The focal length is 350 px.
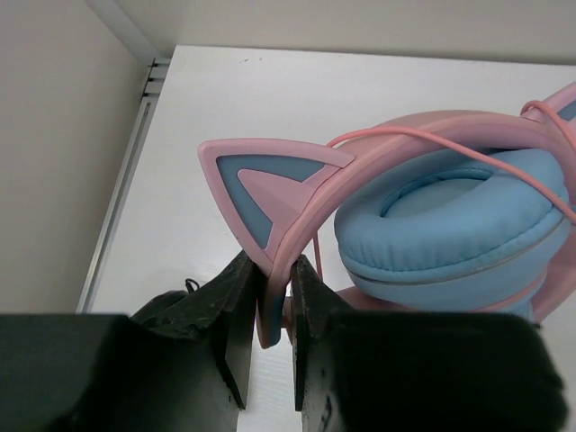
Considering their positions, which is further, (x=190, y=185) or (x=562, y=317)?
(x=190, y=185)

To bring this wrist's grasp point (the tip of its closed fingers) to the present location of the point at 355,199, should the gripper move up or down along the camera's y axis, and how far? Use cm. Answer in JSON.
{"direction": "up", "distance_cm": 2.6}

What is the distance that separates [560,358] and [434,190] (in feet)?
1.238

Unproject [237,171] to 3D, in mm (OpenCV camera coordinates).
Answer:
(-17, -16, 120)

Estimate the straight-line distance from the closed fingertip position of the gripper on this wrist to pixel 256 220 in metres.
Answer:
0.029

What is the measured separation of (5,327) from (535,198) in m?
0.152

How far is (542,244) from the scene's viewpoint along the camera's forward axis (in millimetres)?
125

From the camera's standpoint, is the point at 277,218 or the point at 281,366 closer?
the point at 281,366

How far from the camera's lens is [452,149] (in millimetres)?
143

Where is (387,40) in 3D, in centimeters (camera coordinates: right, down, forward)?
(14.1, -25.5, 49.9)

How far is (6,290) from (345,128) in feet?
1.627

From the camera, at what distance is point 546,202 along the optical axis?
0.423ft

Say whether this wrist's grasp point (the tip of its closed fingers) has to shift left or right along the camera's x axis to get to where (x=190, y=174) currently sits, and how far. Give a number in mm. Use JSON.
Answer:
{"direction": "left", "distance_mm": 141}

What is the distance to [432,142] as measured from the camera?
0.130 m

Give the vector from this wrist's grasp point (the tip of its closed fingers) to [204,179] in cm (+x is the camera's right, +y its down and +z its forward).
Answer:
(-11.8, -7.6, 37.6)

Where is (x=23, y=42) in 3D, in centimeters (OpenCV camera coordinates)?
(-32.3, -21.6, 42.8)

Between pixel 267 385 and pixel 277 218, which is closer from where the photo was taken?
pixel 267 385

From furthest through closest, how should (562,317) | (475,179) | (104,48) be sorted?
(104,48) > (562,317) > (475,179)

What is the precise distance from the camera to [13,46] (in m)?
0.418

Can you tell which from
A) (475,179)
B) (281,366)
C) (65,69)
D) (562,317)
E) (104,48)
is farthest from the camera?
(104,48)

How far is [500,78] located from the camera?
482mm

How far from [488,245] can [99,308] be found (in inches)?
20.65

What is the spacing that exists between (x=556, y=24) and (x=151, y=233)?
0.589 metres

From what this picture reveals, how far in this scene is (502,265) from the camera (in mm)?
123

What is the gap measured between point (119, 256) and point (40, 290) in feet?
0.364

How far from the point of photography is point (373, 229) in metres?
0.142

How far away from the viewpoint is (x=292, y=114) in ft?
1.729
